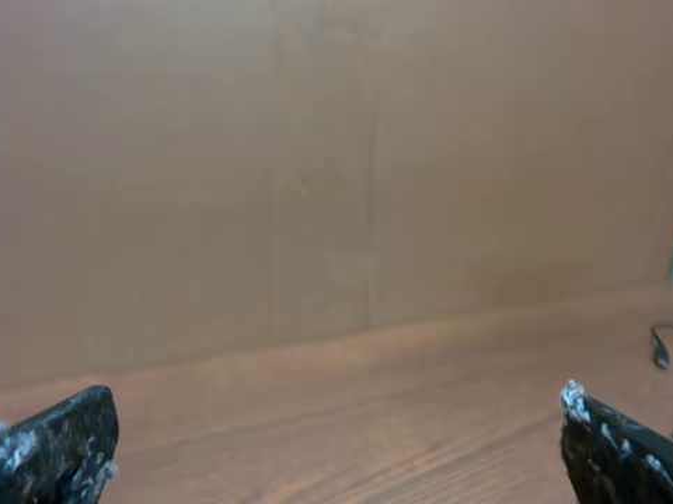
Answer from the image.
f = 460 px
What's the distance from my viewpoint to point (436,88) (inches)?
about 25.1 inches
What's the distance from my viewpoint to point (156,480) (inches)?
about 16.4 inches
What's the distance from my viewpoint to point (37,181) (inches)?
about 20.1 inches
What's the distance from my viewpoint to point (18,28) (inches)?
about 18.5 inches
What's the distance from my viewpoint to point (173,199) (inches)?
about 22.2 inches
